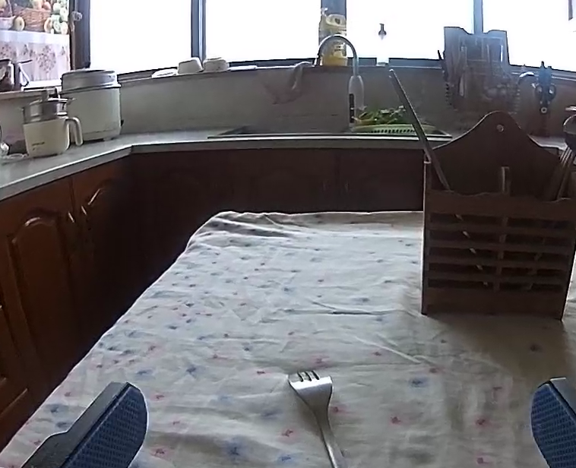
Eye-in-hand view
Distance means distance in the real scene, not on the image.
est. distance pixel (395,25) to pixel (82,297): 171 cm
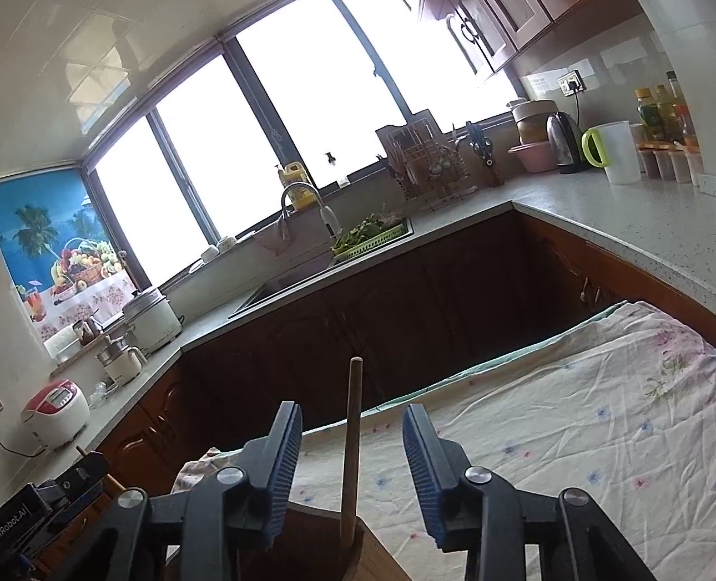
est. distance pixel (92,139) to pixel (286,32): 151 cm
